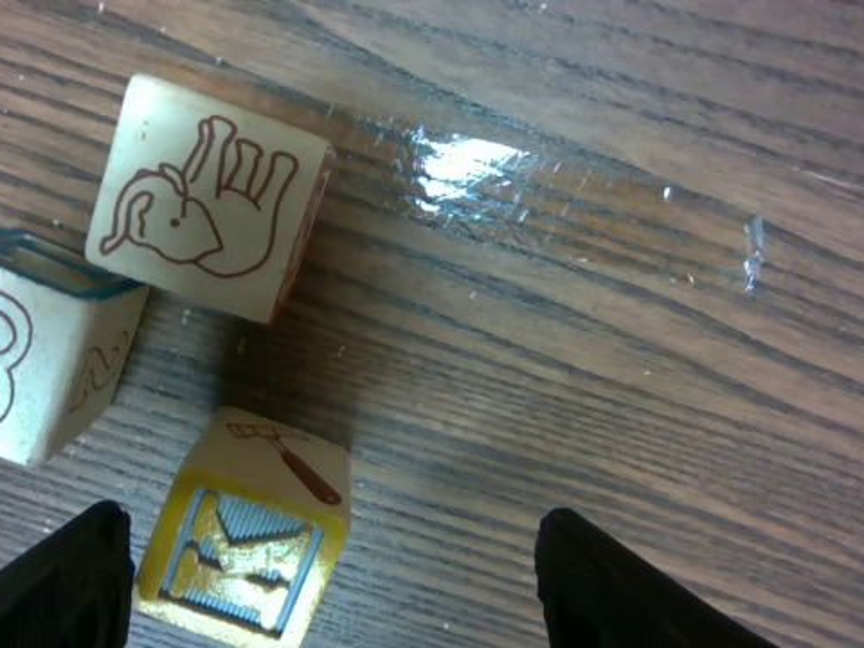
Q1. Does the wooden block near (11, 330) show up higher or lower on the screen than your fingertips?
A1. Higher.

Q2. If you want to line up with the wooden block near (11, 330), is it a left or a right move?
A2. left

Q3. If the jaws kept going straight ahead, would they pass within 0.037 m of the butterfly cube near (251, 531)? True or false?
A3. True.

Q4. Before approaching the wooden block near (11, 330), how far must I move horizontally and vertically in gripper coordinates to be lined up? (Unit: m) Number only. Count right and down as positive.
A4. -0.052, -0.032

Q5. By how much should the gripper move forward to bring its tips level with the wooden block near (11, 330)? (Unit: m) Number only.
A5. 0.010

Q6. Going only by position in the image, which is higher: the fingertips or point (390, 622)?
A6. The fingertips.

